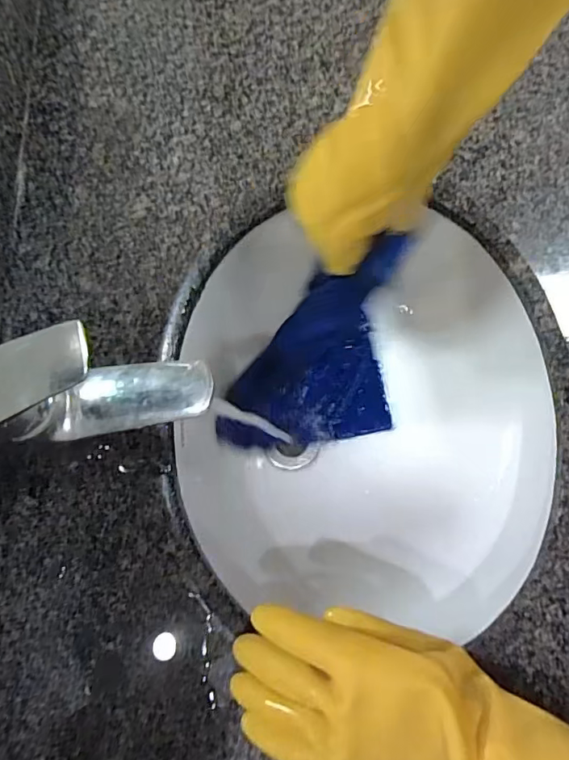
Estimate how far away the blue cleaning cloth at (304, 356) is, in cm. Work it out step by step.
Endpoints: (380, 234), (379, 432)
Physical span: about 20.0 cm
Span in pixels = sqrt((380 - 379)^2 + (432 - 234)^2) = 198 px
Focal length: about 500 px
Distance from the camera = focal length * physical span / span in pixels = 500 * 20.0 / 198 = 50.5 cm
